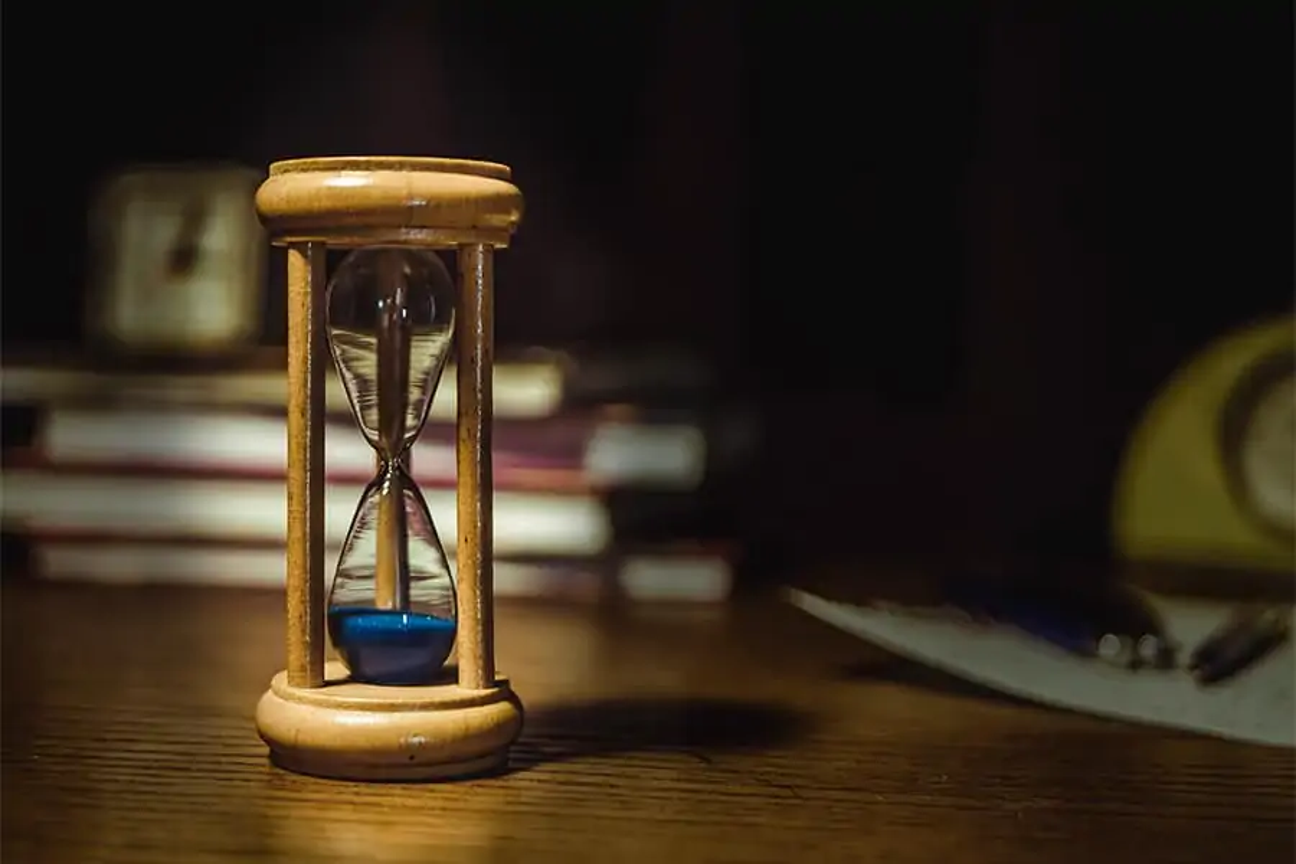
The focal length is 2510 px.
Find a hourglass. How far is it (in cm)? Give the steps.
Location: (390, 516)
Edges: (386, 157), (390, 775)
Span in the image = √((390 − 386)² + (775 − 157)²) = 618 px
Physical span ≈ 10.9 cm
Distance from the camera = focal length × physical span ÷ span in the image = 2510 × 10.9 ÷ 618 = 44.3 cm
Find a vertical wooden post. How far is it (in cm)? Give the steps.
Location: (308, 464)
Edges: (304, 684), (308, 244)
Span in the image = √((308 − 304)² + (684 − 244)²) = 440 px
Physical span ≈ 7.8 cm
Distance from the camera = focal length × physical span ÷ span in the image = 2510 × 7.8 ÷ 440 = 44.5 cm
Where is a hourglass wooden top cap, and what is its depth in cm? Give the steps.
Location: (389, 202)
Edges: (257, 199), (522, 205)
Span in the image = √((522 − 257)² + (205 − 199)²) = 265 px
Physical span ≈ 4.5 cm
Distance from the camera = focal length × physical span ÷ span in the image = 2510 × 4.5 ÷ 265 = 42.6 cm
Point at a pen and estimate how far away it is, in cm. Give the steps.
Location: (1073, 619)
Edges: (946, 588), (1174, 645)
Span in the image = √((1174 − 946)² + (645 − 588)²) = 235 px
Physical span ≈ 5.6 cm
Distance from the camera = focal length × physical span ÷ span in the image = 2510 × 5.6 ÷ 235 = 59.8 cm
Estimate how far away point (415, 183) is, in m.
0.426
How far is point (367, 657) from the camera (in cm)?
44.7
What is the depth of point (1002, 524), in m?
0.790
